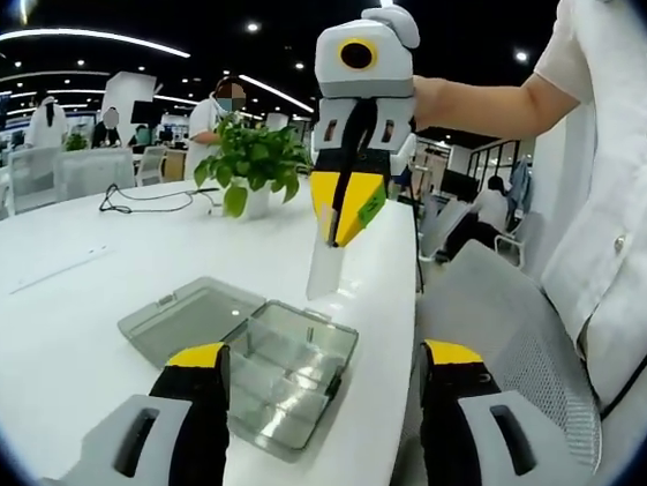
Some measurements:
1. 900mm: is the spot at (203, 226) farther than that from the camera? Reply YES or NO.
NO
2. Need depth of the spot at (523, 285) from the camera.
~217mm
3. Where along the depth axis is the spot at (174, 178), counting from the camera?
~3707mm
4. The spot at (283, 312) — depth?
~281mm
5. How far does the camera sit from the box at (284, 367)?
~242mm
6. Given the spot at (285, 109) and the spot at (516, 296), return the one closer to the camera.
the spot at (516, 296)
7. How far does the spot at (140, 223) lie from the point of view of this shot?
~512mm
